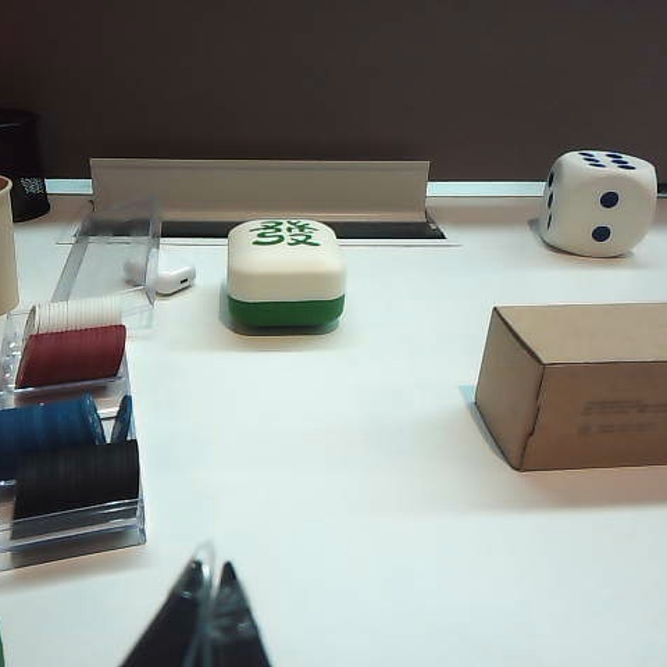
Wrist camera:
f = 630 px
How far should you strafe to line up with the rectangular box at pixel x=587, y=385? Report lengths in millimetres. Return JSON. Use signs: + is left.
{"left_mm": -164}
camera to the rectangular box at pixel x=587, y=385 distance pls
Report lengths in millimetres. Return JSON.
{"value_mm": 314}
